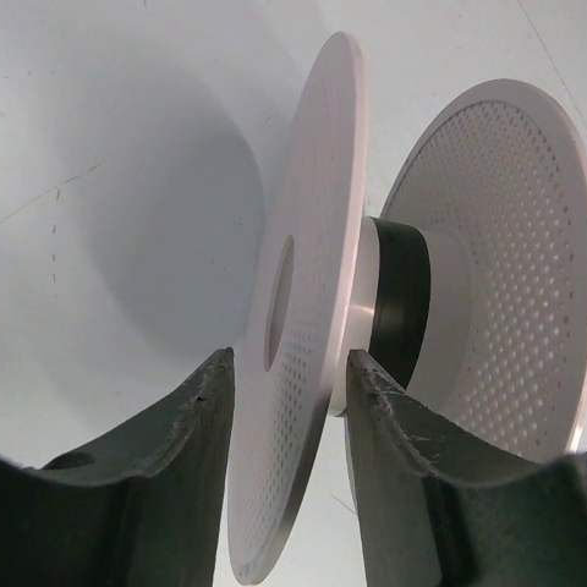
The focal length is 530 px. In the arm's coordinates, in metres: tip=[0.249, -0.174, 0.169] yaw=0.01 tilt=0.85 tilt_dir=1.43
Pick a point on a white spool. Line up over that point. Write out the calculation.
White spool: at (508, 245)
Spot straight below the gripper: (290, 361)
Offset right in the picture ≈ 0.065 m
Offset up in the picture ≈ 0.032 m
Picture right, in the arm's axes = (cos(yaw), sin(yaw)) = (cos(0.01), sin(0.01)) = (1.000, 0.010)
Picture up, in the arm's axes = (-sin(yaw), cos(yaw)) = (-0.010, 1.000)
Move = offset right · picture right + offset up · picture up = 0.065 · (1.000, 0.010) + 0.032 · (-0.010, 1.000) = (0.065, 0.033) m
Target = tip + move = (0.249, -0.174) + (0.065, 0.033) = (0.314, -0.141) m
Length of the move = √(0.065² + 0.033²) = 0.073 m
Lined up already (within 0.02 m)? 0.073 ≥ 0.02, so no
